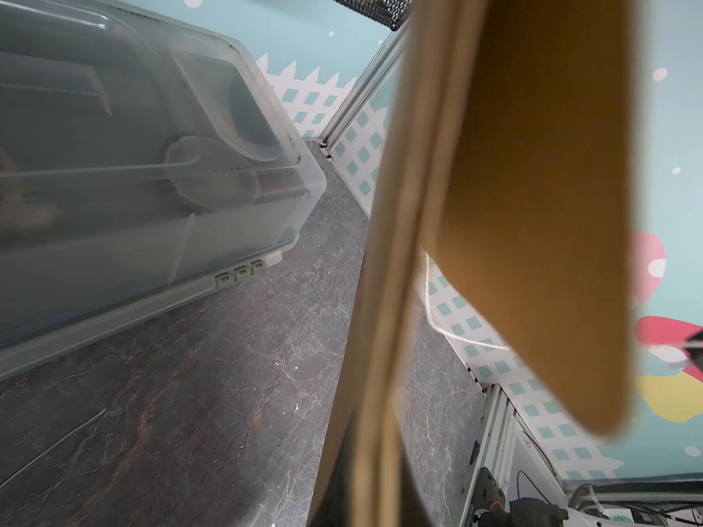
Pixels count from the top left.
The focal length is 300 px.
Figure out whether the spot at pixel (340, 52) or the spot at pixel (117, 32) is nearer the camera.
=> the spot at pixel (117, 32)
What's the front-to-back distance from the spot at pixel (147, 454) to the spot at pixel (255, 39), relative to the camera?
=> about 12.3 centimeters
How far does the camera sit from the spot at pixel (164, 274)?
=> about 25.3 centimeters
